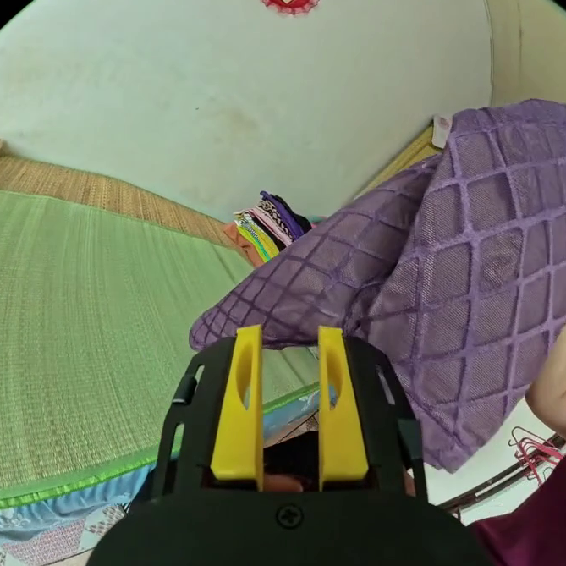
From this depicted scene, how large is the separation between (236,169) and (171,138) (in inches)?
19.03

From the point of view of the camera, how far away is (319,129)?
155.9 cm

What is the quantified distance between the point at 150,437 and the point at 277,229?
1.319 m

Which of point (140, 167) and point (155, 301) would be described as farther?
point (140, 167)

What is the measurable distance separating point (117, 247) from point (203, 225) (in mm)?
724

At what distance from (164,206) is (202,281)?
0.627m

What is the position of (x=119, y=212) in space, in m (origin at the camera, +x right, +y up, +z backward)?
(-0.720, 0.348, -0.918)

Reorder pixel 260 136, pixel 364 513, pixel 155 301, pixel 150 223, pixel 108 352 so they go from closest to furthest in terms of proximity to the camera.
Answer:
1. pixel 364 513
2. pixel 108 352
3. pixel 155 301
4. pixel 150 223
5. pixel 260 136

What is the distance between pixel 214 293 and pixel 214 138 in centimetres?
94.9

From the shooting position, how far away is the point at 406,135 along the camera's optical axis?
1934 millimetres

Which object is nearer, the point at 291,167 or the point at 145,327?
the point at 145,327

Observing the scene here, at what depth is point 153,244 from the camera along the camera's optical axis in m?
0.935

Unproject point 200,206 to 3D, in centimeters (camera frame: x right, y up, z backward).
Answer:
(-55.0, 53.9, -155.9)

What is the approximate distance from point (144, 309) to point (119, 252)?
274 millimetres

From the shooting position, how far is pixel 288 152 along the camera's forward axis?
1.605 meters

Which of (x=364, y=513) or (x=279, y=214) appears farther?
(x=279, y=214)

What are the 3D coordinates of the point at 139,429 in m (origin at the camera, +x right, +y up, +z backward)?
(-0.313, -0.291, -0.384)

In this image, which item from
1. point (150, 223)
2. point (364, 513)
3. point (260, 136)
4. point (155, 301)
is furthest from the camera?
point (260, 136)

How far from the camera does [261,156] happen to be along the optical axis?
5.011ft

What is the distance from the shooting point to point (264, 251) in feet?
4.891

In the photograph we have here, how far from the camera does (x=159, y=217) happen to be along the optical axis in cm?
113.0

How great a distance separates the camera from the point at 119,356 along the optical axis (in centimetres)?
48.5

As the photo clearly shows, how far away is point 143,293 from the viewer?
0.695 m
